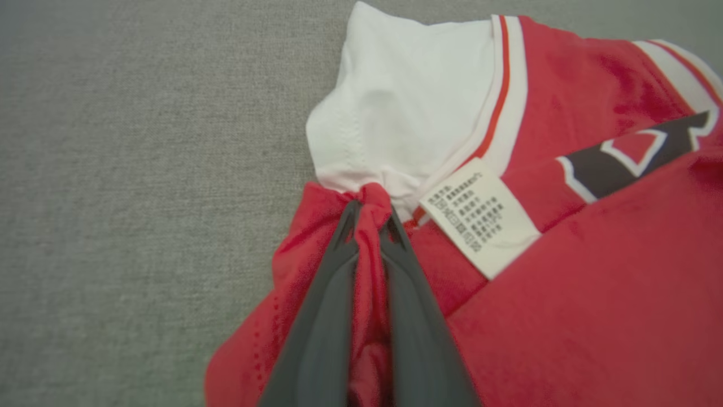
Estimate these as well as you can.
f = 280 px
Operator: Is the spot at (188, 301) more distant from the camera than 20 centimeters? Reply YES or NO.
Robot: NO
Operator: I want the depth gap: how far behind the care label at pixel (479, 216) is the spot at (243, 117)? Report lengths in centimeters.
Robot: 3.2
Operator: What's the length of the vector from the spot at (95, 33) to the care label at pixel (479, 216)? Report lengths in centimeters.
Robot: 21.9
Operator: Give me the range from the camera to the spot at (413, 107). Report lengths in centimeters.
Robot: 10.7
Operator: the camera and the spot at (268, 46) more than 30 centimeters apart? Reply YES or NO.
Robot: NO
